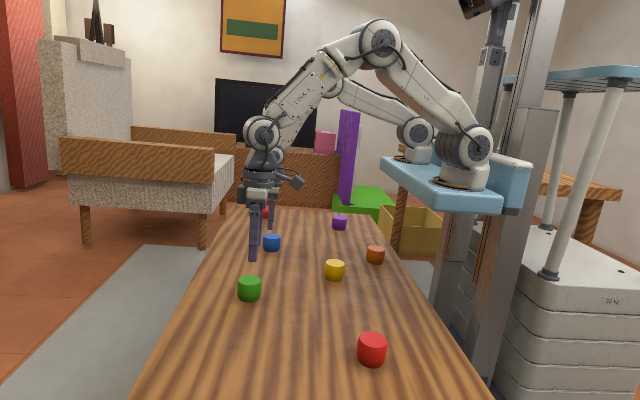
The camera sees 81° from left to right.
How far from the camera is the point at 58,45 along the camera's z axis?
1.976 m

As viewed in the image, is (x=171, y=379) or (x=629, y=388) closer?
(x=171, y=379)

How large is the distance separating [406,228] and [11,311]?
2.213m

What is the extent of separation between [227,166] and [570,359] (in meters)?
2.307

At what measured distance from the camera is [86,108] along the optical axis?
89.37 inches

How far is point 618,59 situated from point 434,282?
3.258m

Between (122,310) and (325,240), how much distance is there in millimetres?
972

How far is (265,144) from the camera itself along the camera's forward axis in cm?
70.7

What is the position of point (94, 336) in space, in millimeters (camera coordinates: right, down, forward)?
(-897, 543, 1489)

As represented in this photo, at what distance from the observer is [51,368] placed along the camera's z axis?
130.5 cm

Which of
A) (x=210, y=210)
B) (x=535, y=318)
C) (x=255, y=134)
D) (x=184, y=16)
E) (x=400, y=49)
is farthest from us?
(x=184, y=16)

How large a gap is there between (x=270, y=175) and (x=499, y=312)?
76.5 centimetres

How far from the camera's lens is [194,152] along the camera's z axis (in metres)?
2.123

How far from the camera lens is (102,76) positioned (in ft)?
7.980

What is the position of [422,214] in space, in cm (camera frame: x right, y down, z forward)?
(87.5, 12.4, 319.6)

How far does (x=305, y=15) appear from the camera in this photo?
399.3 cm

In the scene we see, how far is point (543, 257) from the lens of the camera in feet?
3.677

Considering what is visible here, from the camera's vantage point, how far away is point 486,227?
1053 millimetres

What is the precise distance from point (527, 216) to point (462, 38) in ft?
12.579

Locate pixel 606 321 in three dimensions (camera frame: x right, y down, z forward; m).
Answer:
(0.752, 0.319, 0.982)

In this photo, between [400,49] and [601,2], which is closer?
[400,49]

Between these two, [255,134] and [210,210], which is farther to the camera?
[210,210]

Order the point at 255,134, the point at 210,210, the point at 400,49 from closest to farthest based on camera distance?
the point at 255,134 → the point at 400,49 → the point at 210,210
